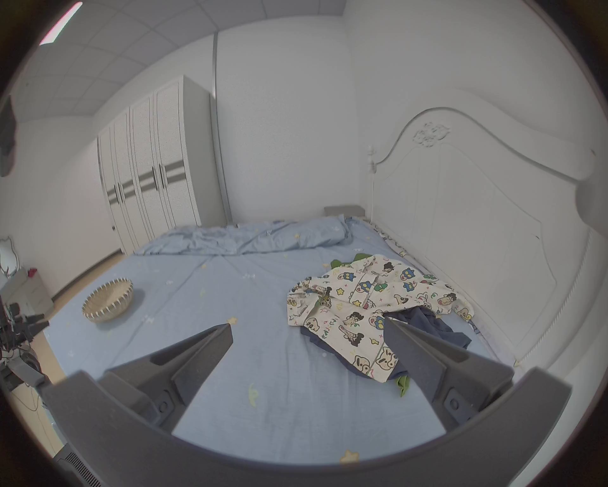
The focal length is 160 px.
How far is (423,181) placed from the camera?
0.570m

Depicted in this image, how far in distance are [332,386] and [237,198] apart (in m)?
1.938

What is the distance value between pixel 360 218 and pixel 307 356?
3.722ft

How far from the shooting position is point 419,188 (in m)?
0.608

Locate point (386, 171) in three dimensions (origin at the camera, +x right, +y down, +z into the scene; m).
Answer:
(0.510, -0.443, 0.893)

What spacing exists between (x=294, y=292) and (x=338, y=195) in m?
1.480

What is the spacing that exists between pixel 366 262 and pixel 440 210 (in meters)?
0.349

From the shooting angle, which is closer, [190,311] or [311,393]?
[311,393]

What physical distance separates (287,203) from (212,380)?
172.7cm

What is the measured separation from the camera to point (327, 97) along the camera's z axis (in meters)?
1.343

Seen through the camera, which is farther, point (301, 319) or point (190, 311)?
point (190, 311)

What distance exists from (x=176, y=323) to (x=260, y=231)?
2.210 feet

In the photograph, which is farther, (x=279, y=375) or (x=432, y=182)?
(x=432, y=182)

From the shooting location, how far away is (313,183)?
5.686 ft

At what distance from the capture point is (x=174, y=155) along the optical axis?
1139 millimetres

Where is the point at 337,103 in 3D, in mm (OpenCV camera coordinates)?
(359, -1458, 1369)

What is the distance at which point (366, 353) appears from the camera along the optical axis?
0.265 meters

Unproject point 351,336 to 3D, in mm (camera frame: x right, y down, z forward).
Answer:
(107, 202, 324)

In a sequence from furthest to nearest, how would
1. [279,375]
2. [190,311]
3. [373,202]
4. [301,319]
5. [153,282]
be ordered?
1. [373,202]
2. [153,282]
3. [190,311]
4. [301,319]
5. [279,375]

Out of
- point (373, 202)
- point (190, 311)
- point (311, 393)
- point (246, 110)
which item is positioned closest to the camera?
point (311, 393)

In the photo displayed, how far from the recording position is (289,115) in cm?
144.2

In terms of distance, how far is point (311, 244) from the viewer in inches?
34.36

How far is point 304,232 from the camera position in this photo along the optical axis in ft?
3.005
